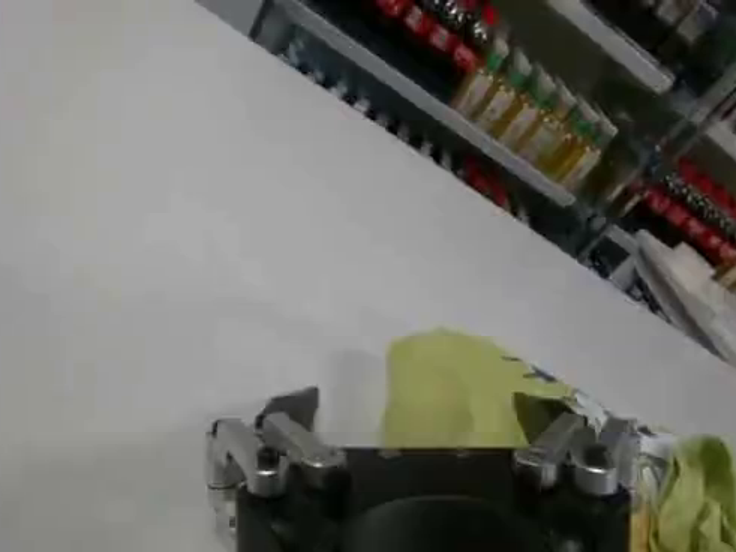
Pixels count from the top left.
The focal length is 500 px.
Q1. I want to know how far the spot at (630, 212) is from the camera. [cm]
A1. 140.3 cm.

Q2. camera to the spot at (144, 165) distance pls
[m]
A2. 0.294 m.

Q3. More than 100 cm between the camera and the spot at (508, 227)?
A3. No.

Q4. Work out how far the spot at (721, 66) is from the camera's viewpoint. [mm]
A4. 1094 mm.

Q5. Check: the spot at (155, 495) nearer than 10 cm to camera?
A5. No.

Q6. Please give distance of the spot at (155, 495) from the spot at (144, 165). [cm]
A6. 19.7 cm.

